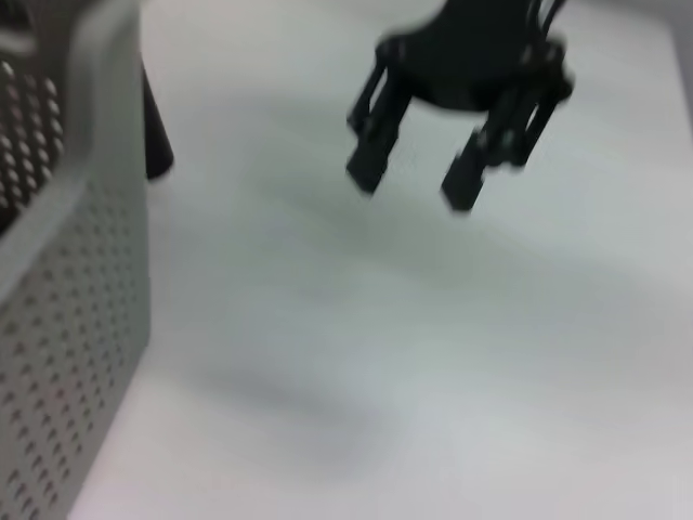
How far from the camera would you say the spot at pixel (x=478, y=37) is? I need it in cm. 24.8
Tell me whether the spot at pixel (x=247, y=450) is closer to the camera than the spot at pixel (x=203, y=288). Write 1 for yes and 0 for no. 1
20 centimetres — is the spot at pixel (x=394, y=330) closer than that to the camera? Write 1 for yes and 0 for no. 0
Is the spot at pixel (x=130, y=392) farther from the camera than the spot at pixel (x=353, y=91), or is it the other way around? spot at pixel (x=353, y=91)
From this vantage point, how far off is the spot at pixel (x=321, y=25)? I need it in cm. 58.6
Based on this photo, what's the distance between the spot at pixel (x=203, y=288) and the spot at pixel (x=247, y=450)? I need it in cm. 10.0
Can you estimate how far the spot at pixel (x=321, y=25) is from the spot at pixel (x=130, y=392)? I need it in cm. 39.3
